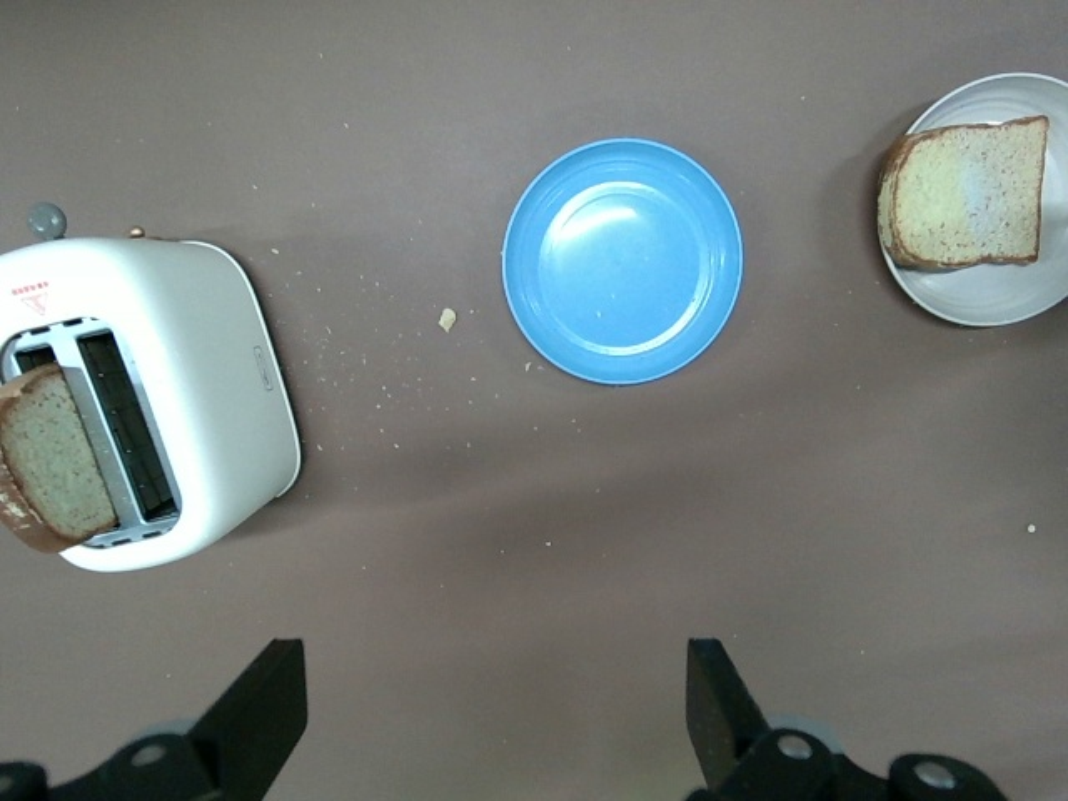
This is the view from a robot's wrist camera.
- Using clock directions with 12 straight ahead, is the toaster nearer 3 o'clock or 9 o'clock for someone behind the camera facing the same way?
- 9 o'clock
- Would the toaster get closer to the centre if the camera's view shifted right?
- No
